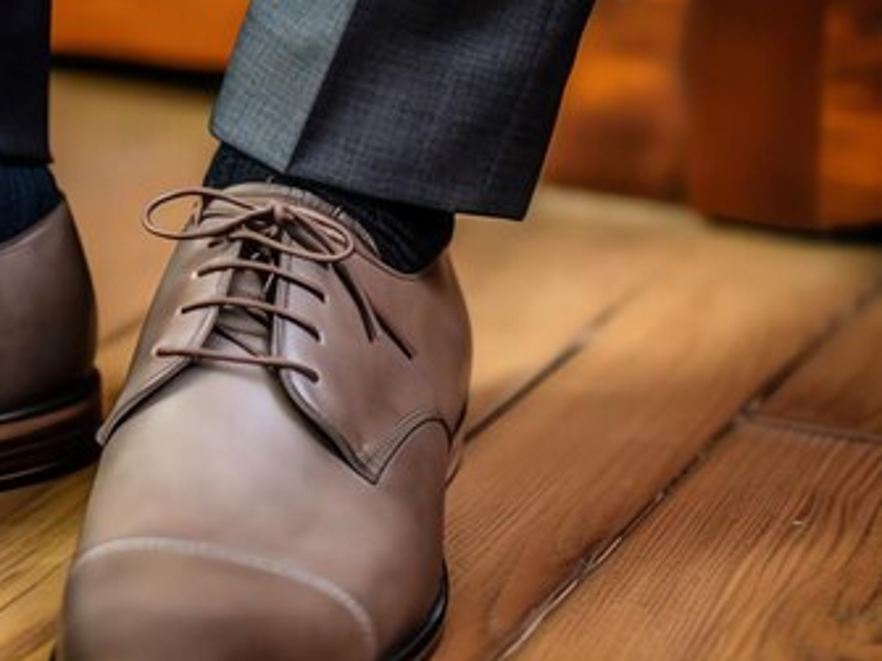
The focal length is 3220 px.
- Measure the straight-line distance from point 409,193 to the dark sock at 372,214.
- 0.6in
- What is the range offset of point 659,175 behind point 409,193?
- 13.8in
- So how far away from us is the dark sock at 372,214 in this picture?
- 37.4in
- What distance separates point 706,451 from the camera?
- 40.8in
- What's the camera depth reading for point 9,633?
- 36.3in
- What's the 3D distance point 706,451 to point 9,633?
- 10.0in
